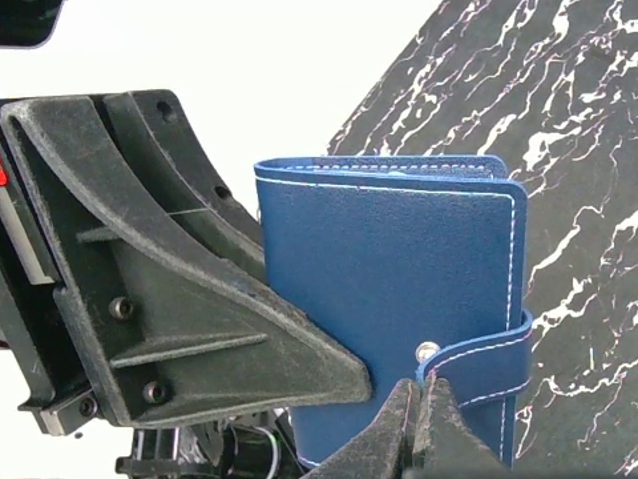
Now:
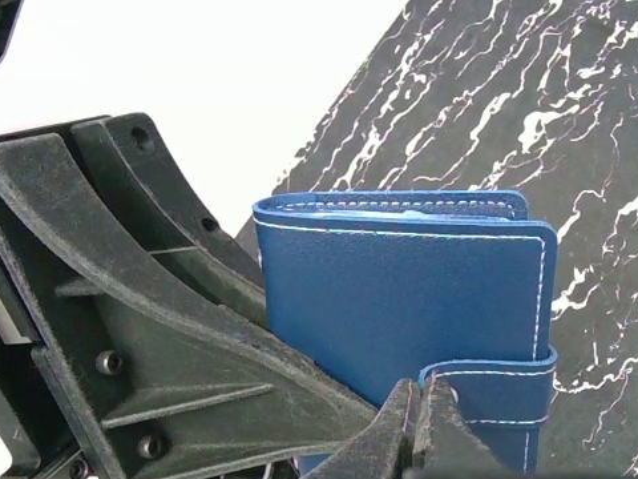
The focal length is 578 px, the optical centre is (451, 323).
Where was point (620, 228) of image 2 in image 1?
[617, 242]
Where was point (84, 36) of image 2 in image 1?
[116, 50]
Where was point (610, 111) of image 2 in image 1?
[610, 133]
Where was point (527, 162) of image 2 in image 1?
[530, 179]
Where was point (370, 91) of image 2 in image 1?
[383, 109]
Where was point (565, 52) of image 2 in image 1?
[569, 78]
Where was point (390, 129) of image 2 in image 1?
[401, 145]
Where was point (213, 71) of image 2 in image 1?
[234, 85]
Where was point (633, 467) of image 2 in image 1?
[625, 466]
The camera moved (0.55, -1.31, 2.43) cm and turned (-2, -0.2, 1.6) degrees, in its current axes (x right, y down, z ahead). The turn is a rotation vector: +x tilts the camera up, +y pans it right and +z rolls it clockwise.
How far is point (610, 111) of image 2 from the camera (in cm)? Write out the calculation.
Same point in image 1: (610, 133)
Lens distortion: small
Corrected for the turn = (610, 133) rotated by (2, 0.2, -1.6) degrees = (608, 106)
Parallax in y = 106 - 111 = -5 px, too small to triangulate
Estimated depth: about 46.5 cm
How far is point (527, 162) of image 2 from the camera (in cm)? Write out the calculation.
Same point in image 1: (530, 179)
Lens distortion: small
Corrected for the turn = (530, 179) rotated by (2, 0.2, -1.6) degrees = (528, 155)
Parallax in y = 155 - 162 = -7 px, too small to triangulate
Estimated depth: about 49.2 cm
